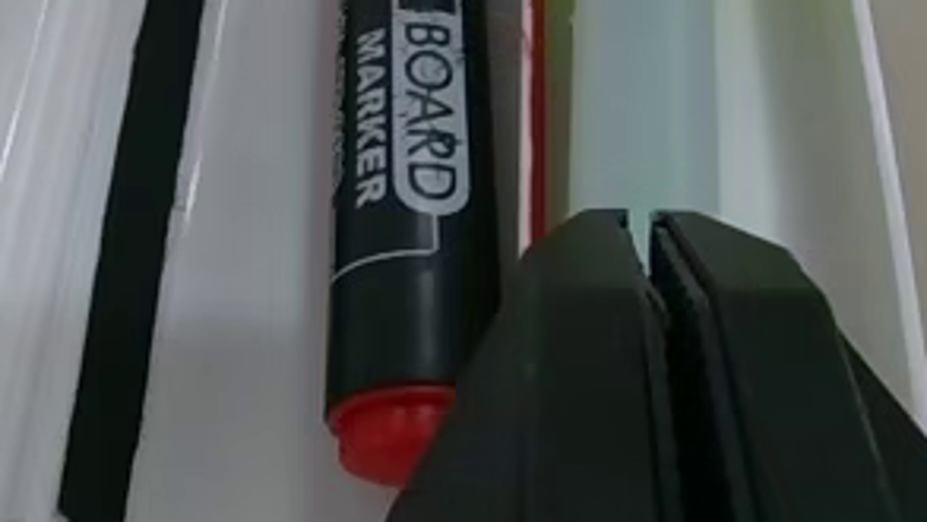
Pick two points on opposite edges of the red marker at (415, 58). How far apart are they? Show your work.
True size ≈ 1.6 cm
Edge pixels: (343, 56), (485, 61)
Apparent size = √((485 − 343)² + (61 − 56)²) = 142 px
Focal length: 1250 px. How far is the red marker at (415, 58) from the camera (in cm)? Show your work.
Distance = focal length × true size / apparent size = 1250 × 1.6 / 142 = 14.1 cm
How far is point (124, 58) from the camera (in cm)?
14.4
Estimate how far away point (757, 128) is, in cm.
14.5
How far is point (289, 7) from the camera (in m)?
0.161
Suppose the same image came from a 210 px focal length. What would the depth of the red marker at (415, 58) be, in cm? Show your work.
Distance = focal length × true size / apparent size = 210 × 1.6 / 142 = 2.4 cm
